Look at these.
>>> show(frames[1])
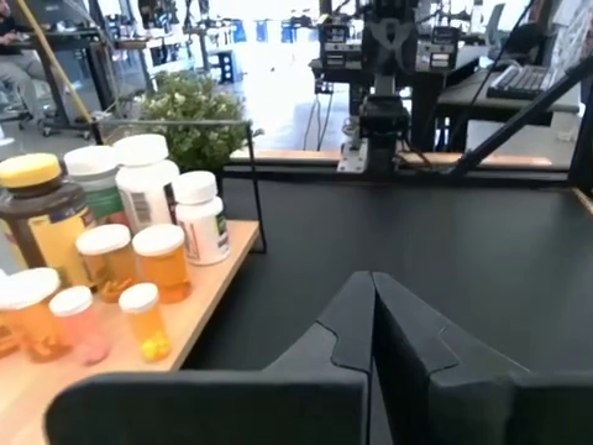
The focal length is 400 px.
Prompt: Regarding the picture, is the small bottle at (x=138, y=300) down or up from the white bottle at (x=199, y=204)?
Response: down

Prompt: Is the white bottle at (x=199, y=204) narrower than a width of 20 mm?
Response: nope

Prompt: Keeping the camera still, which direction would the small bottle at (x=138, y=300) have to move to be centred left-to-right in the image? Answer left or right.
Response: right

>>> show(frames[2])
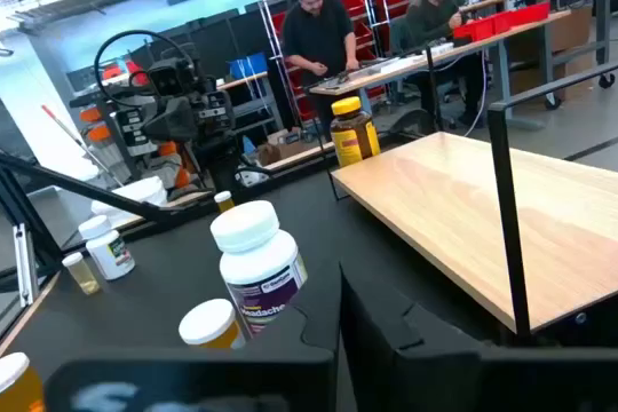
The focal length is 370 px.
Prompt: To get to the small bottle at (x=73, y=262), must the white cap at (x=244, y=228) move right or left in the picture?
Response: left

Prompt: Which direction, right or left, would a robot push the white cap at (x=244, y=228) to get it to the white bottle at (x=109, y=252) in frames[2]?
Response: left

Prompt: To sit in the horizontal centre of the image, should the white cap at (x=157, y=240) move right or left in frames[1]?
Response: right

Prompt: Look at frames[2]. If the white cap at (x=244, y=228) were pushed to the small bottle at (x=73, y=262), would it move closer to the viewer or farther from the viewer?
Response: farther

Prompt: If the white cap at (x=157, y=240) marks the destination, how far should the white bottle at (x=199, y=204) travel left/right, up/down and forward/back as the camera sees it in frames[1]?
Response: 21 mm to the left, then 36 mm down, then 54 mm back

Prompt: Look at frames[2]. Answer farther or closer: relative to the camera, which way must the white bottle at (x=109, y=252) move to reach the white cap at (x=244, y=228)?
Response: closer

